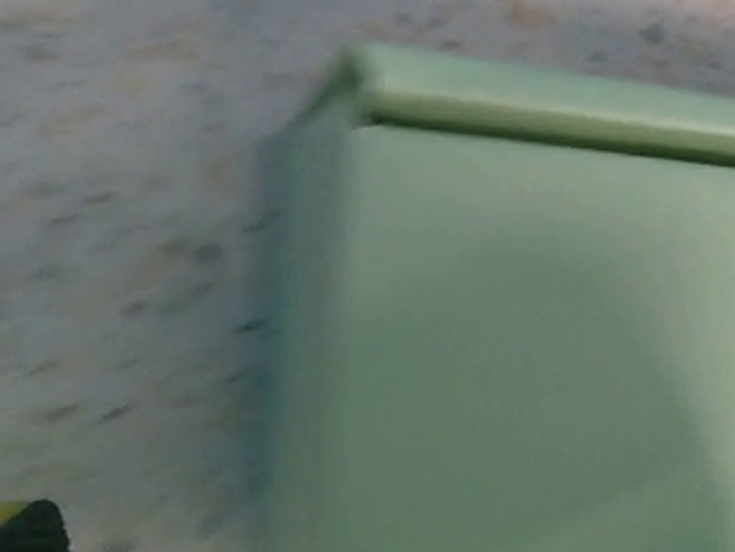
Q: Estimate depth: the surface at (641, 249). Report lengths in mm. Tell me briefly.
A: 102 millimeters, roughly.
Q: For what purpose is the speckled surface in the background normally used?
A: Supporting objects placed on it
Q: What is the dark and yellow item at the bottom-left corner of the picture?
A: Apparently a gripper fingertip
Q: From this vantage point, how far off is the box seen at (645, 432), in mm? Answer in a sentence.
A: The camera is 102 millimeters from the box seen at (645, 432).
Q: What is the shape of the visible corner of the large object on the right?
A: Roughly right-angled
